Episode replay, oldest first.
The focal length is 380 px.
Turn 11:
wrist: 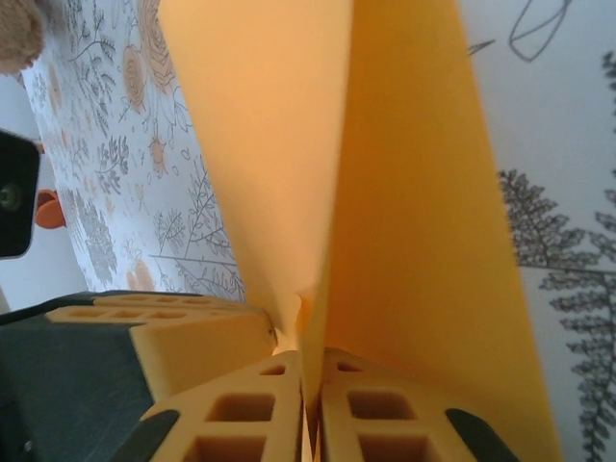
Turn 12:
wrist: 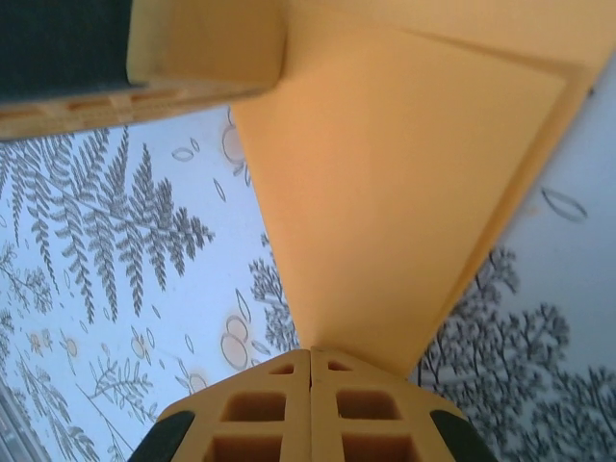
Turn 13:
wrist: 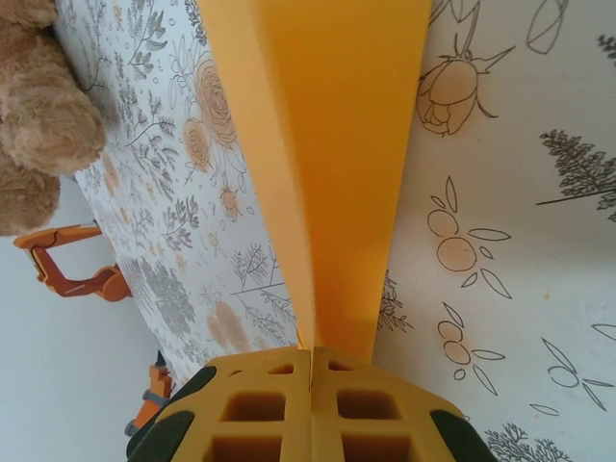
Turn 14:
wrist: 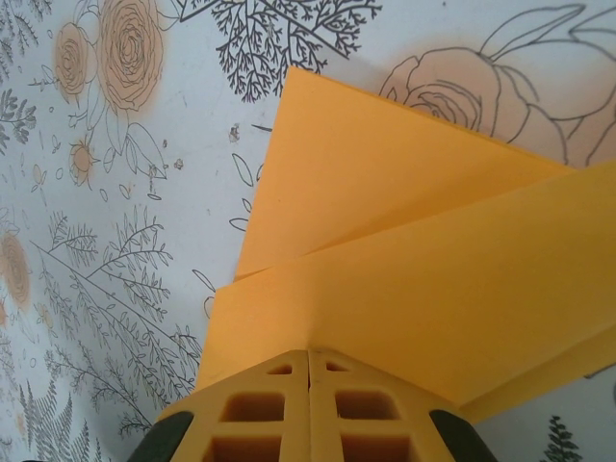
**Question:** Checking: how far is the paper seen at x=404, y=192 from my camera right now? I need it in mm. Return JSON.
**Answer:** {"answer_mm": 72}

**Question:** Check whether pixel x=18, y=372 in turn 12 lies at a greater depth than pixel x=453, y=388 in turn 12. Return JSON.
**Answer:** {"answer": true}

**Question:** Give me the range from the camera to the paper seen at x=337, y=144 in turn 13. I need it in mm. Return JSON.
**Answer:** {"answer_mm": 109}

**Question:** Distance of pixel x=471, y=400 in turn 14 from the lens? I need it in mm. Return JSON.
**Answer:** {"answer_mm": 70}

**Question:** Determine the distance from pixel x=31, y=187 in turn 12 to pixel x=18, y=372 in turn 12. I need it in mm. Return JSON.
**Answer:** {"answer_mm": 119}

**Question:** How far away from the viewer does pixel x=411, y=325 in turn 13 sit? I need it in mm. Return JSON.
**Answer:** {"answer_mm": 137}

